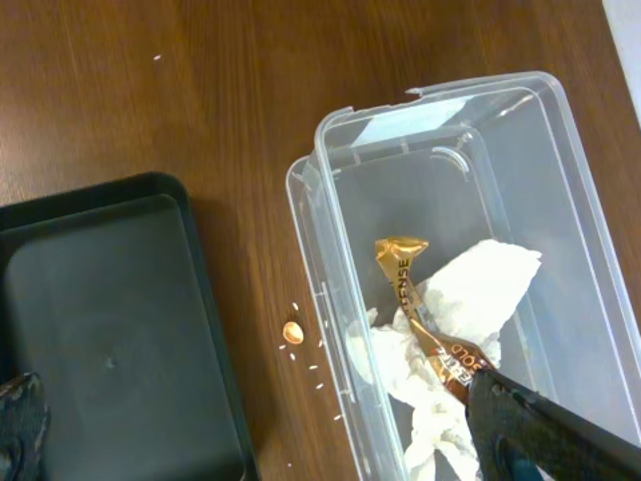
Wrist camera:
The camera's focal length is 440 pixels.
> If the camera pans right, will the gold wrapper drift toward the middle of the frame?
Yes.
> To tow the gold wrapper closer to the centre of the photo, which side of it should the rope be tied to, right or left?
Left.
